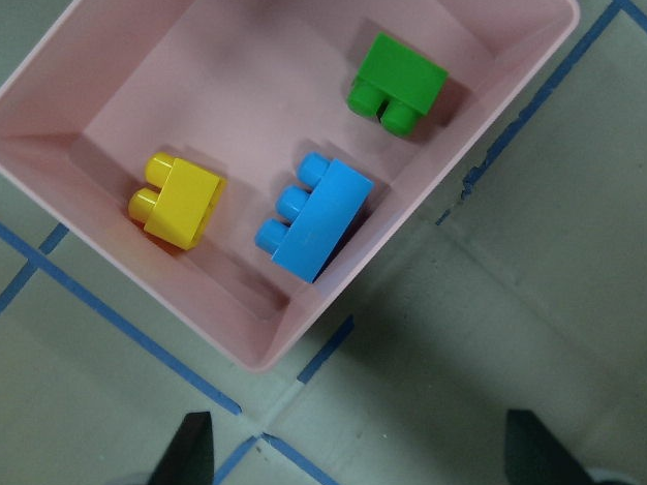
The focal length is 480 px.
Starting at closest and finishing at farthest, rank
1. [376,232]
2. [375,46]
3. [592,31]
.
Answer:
[376,232], [375,46], [592,31]

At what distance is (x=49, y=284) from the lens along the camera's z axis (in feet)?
1.315

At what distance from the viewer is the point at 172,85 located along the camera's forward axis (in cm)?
39.3

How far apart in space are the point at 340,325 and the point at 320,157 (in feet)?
0.477

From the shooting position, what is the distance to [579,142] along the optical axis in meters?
0.416

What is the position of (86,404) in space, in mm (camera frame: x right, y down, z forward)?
(-204, 139, 411)

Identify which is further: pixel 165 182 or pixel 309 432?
pixel 309 432

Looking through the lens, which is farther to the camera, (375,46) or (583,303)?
(583,303)

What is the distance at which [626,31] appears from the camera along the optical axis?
0.411 m

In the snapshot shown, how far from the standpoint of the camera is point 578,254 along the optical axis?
1.391 feet

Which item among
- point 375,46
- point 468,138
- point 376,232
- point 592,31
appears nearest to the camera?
point 468,138

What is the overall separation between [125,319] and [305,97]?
0.241 metres

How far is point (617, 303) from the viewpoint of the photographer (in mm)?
429

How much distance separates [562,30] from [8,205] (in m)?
0.436

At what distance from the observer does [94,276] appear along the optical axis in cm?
40.3

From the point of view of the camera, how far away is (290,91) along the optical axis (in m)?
0.398

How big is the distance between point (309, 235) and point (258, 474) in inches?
8.72

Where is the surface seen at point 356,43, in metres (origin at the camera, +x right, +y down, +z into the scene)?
(0.027, -0.165, 0.398)

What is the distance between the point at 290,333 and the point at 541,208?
0.251 meters

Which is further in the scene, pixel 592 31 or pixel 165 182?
pixel 592 31

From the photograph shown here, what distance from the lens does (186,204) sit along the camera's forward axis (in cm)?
37.1

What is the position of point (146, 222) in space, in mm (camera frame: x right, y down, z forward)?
(-137, -15, 371)

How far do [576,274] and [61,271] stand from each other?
1.458 feet
